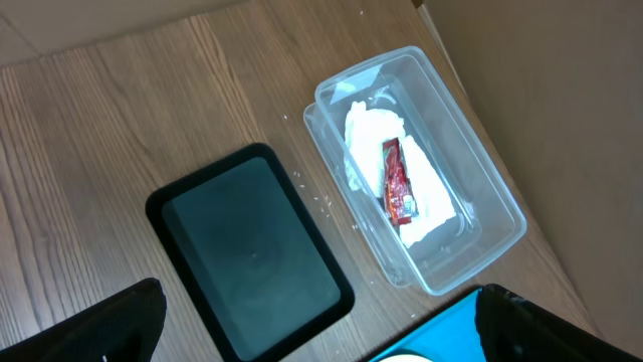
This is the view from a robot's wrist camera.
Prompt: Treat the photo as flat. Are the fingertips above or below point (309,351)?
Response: In the photo, the fingertips are above point (309,351).

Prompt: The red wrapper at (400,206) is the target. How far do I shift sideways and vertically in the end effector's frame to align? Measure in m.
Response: Go 0.118 m right and 0.180 m down.

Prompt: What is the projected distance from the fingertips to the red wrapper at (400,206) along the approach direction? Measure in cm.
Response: Around 36.0 cm forward.

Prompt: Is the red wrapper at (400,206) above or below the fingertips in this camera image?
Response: The red wrapper at (400,206) appears above the fingertips in the camera image.

